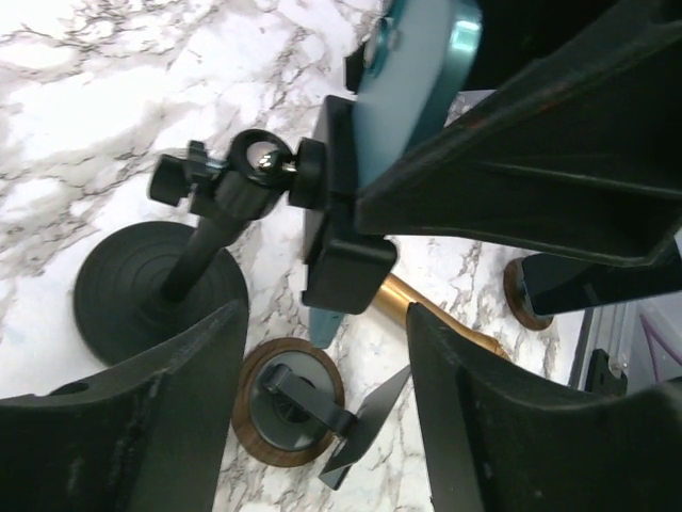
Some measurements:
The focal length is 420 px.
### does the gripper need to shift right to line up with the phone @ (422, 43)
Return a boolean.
True

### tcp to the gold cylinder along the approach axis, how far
~130 mm

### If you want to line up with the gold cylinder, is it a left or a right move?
Right

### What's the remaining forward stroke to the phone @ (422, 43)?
~26 mm

